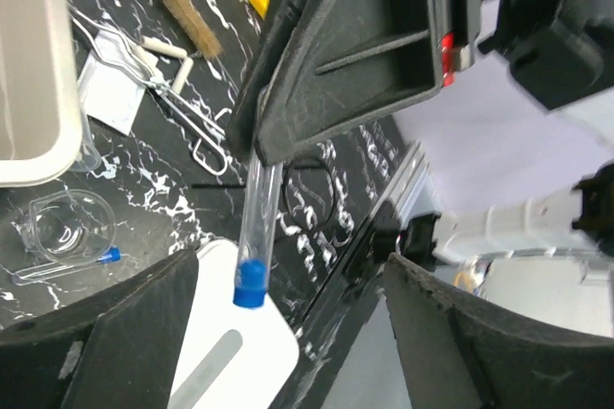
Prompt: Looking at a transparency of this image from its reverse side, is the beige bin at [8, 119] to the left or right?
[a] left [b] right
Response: b

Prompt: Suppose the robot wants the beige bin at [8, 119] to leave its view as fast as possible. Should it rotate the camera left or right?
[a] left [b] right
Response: b

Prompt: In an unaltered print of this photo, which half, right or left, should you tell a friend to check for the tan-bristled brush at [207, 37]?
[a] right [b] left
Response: b

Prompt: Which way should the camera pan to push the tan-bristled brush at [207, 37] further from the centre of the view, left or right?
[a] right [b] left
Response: a

